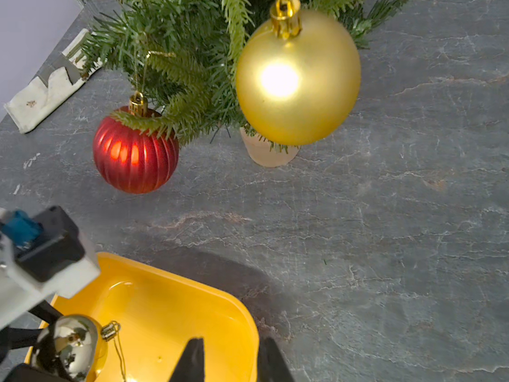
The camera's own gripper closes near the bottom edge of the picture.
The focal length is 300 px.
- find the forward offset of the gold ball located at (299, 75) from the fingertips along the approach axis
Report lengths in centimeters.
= 6.8
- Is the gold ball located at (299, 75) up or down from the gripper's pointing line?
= up
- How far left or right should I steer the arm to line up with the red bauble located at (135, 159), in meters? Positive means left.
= 0.060
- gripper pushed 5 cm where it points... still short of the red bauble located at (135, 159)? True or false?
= True
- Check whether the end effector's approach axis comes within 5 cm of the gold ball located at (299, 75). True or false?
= False
